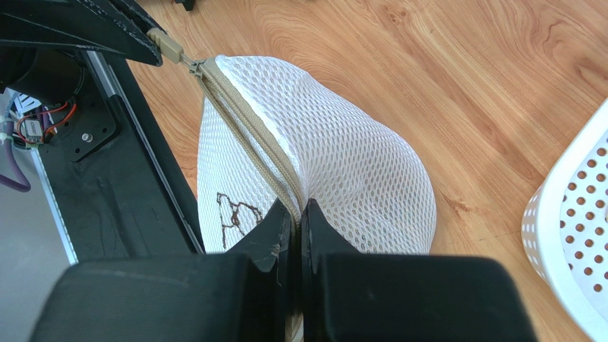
How much more remote from the camera is the spot at (493, 231) than the spot at (76, 15)? No need to be exact.
Answer: about 13 cm
Guess how far the spot at (453, 51) is from the lens. No need to be exact.
Answer: about 29 cm
How do the spot at (467, 186) and the spot at (81, 204) compare, which is closer to the camera?
Answer: the spot at (467, 186)
